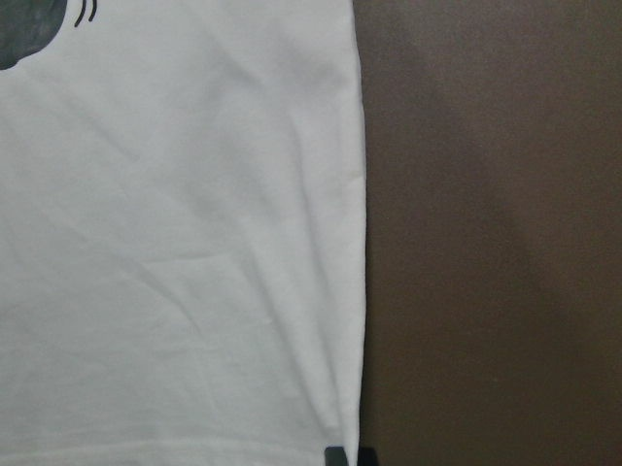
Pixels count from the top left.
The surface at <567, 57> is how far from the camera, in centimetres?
20.3 centimetres or so.
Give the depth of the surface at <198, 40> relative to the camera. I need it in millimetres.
Around 246 millimetres.
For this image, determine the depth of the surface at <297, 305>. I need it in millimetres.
Close to 228 millimetres.
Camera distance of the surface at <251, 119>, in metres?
Roughly 0.239 metres.
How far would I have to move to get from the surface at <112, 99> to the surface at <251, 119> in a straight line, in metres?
About 0.087 metres, straight-line.
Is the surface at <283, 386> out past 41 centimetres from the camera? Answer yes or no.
no
